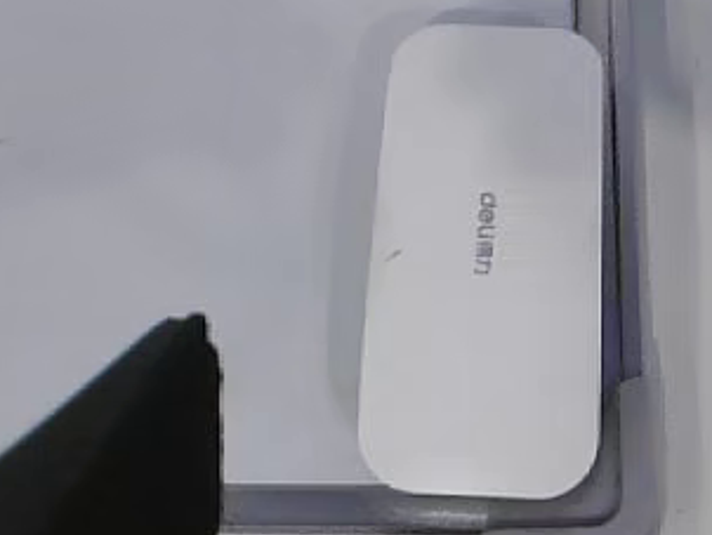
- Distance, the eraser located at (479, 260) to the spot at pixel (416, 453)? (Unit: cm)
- My estimate is 5.1 centimeters.
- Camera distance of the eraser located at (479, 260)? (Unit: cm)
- Approximately 30.4 centimeters.
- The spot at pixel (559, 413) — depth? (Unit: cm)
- Somewhere near 29.4 centimeters.
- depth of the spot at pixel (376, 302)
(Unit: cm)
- Roughly 30.7 centimeters.
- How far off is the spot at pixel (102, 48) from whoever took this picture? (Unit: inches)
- About 15.0 inches.
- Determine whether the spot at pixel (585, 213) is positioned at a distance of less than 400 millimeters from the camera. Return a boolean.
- true
